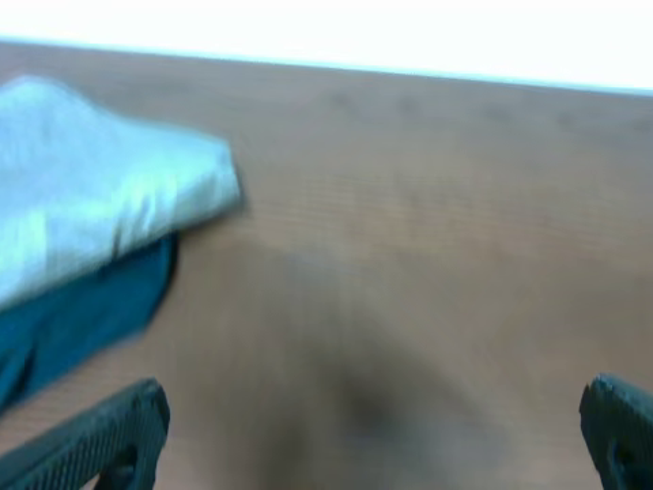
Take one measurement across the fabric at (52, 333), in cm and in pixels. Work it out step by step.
Physical size ≈ 4.9 cm
Edges: (32, 300), (72, 367)
Size in pixels = √((72 - 32)² + (367 - 300)²) = 78 px
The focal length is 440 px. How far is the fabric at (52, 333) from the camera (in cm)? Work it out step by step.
Depth = focal length · physical size / size in pixels = 440 · 4.9 / 78 = 27.6 cm
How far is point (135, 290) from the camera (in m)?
0.311
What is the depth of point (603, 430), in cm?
8.7
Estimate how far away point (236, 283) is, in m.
0.340
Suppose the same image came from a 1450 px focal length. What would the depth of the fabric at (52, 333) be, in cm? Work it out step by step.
Depth = focal length · physical size / size in pixels = 1450 · 4.9 / 78 = 91.1 cm
